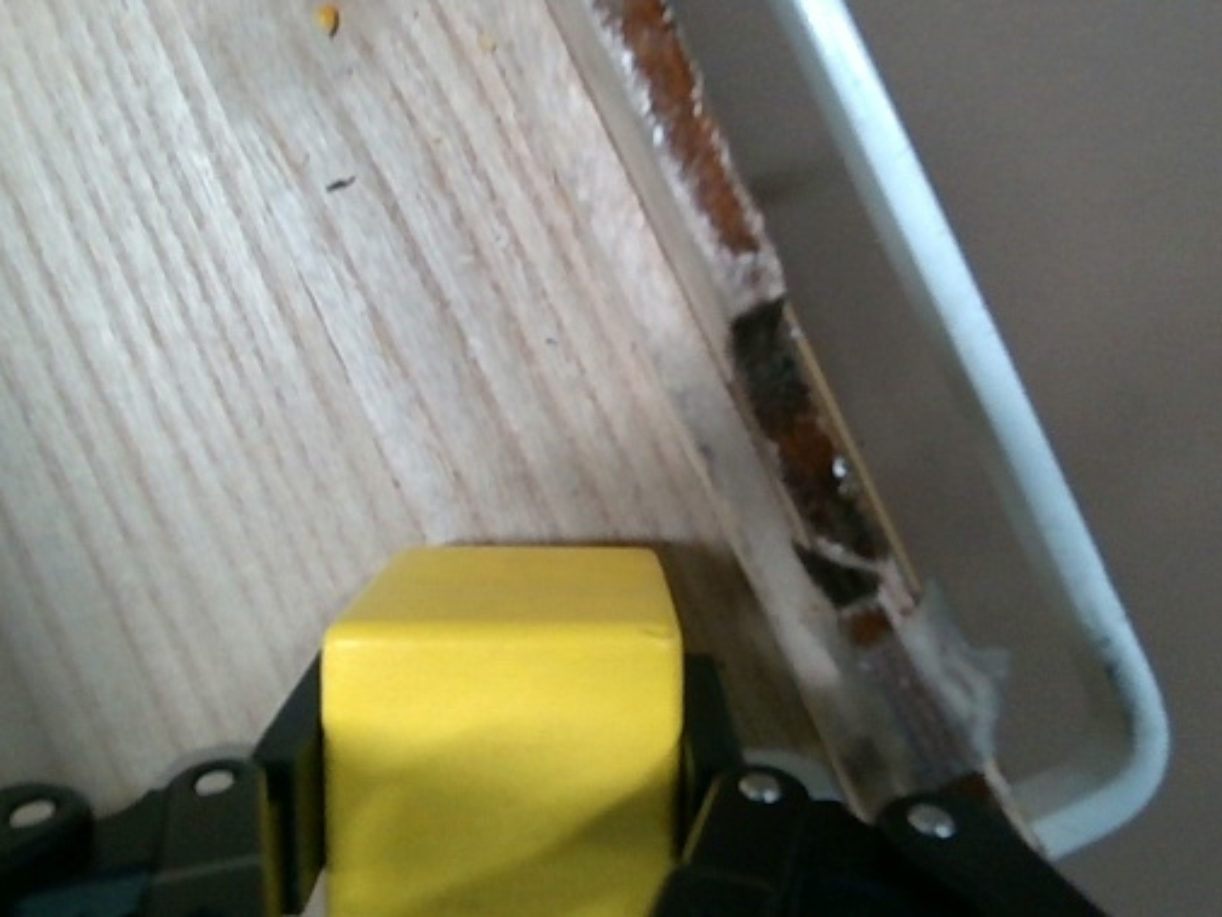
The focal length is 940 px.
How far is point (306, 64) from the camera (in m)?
0.19
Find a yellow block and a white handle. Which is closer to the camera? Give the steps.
Yellow block: at (504, 685), depth: about 13.1 cm
White handle: at (1090, 794), depth: about 15.4 cm
Depths: 13.1 < 15.4
Closer: yellow block
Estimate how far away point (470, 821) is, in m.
0.13
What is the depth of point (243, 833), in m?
0.11
